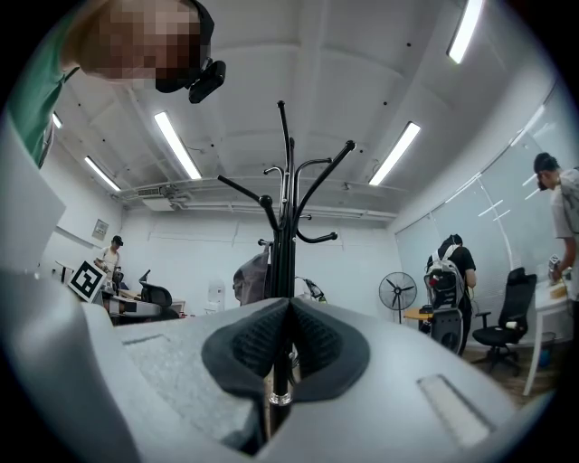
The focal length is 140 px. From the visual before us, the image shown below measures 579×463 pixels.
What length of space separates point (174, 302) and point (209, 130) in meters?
3.68

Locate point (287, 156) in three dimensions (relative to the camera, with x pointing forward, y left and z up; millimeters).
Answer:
(392, 10, 227)

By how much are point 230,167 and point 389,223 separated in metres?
4.49

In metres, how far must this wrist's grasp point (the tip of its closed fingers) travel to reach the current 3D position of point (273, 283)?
0.18

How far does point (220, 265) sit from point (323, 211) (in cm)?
260.9

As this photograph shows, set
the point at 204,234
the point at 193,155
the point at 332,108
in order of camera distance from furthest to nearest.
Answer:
the point at 204,234
the point at 193,155
the point at 332,108

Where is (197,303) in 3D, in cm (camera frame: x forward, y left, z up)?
(239.7, 199.4, -157.4)

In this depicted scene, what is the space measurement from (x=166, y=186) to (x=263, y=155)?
2.44 metres

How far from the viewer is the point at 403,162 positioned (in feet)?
7.67

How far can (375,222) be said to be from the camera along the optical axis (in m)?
3.49

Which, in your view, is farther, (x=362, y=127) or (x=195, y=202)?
(x=195, y=202)

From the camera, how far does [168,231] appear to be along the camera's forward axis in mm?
3075

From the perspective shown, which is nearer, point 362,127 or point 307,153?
point 362,127

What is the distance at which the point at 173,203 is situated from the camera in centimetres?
284.0

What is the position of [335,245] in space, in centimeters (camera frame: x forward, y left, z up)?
(315.6, -106.7, -36.4)

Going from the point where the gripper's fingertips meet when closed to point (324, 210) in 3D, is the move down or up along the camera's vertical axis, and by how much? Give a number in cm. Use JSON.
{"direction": "up", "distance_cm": 49.3}

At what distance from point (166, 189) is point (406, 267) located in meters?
6.09

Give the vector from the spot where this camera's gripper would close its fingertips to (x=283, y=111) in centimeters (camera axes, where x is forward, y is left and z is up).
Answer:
(20.9, 1.3, 39.1)

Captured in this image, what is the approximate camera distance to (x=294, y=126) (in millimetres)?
2265

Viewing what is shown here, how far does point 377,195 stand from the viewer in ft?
10.77

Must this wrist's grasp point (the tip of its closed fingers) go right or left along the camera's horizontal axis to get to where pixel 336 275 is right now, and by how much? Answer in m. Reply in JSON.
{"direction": "right", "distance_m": 1.010}

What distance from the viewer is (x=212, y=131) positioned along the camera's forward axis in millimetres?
2140

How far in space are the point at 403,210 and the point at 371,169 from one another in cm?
131.7

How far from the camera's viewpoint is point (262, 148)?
271.3 cm

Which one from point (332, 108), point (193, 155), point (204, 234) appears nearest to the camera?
point (332, 108)

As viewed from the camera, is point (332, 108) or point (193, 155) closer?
point (332, 108)

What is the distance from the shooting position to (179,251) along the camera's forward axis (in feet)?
9.39
